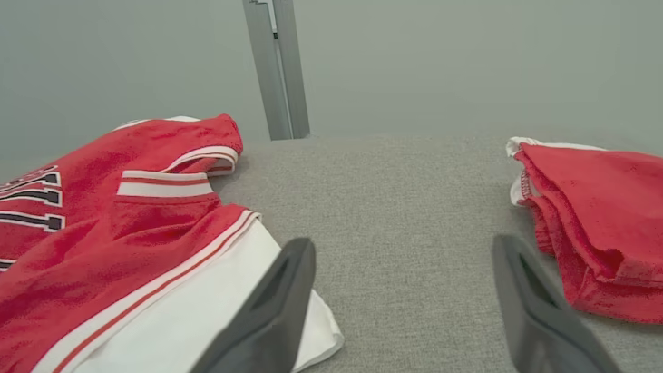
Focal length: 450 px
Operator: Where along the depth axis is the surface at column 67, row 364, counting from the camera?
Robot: 22.0 cm
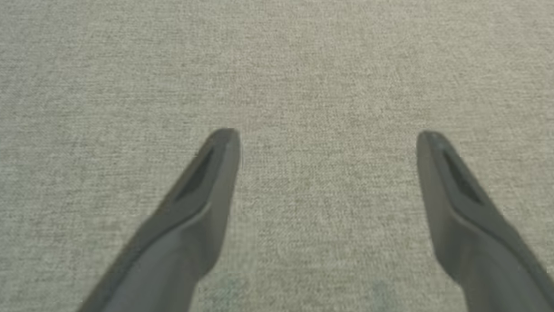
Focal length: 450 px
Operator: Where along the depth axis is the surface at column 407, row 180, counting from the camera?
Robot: 16.4 cm
